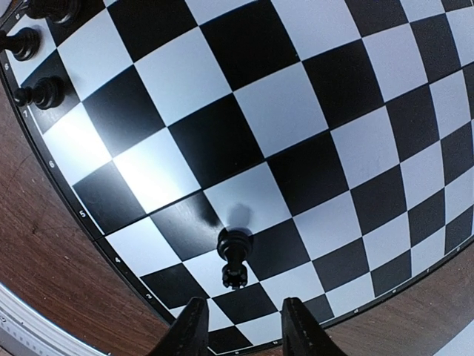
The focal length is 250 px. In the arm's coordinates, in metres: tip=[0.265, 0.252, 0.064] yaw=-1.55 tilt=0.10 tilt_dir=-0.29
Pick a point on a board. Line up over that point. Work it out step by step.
Board: pixel (281, 111)
Spot straight below the gripper: (242, 258)
Gap right in the picture ~ 0.019 m
Gap up in the picture ~ 0.074 m
Picture right, in the arm's axes = (cos(yaw), sin(yaw)) = (cos(-1.55), sin(-1.55)) = (0.021, -1.000)
Picture up, in the arm's axes = (-sin(yaw), cos(yaw)) = (1.000, 0.021)
Move = gap right * picture right + gap up * picture up = 0.019 * (0.021, -1.000) + 0.074 * (1.000, 0.021) = (0.074, -0.017) m
Target = tip + move = (0.265, 0.252) + (0.074, -0.017) = (0.339, 0.235) m
Length of the move = sqrt(0.074**2 + (-0.017)**2) = 0.076 m
Lined up to begin with (within 0.02 m)? 0.076 >= 0.02, so no
